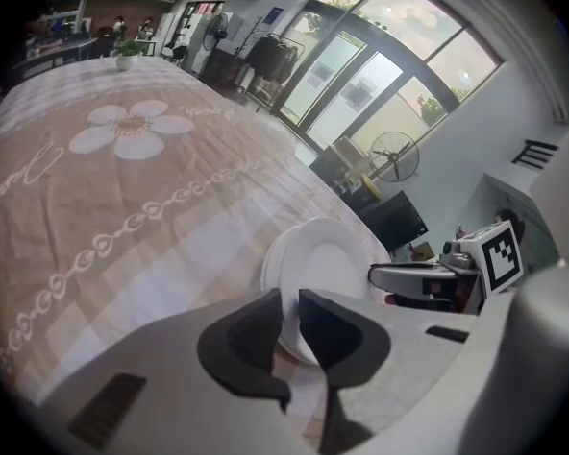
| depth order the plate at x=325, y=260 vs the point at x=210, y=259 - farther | The plate at x=325, y=260. |
